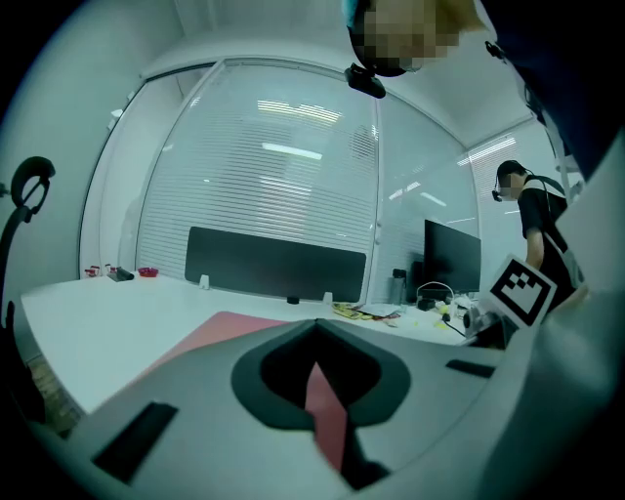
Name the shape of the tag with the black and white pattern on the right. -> Square, tilted like a diamond
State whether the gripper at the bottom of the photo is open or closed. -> The gripper looks closed, with its tips meeting around a dark gap.
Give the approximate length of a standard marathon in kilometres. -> About 42 kilometres
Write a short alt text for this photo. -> A fisheye view from a gripper over a white desk in an office with glass walls and blinds, with people on the right.
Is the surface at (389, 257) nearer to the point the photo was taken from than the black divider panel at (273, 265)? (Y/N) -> N.
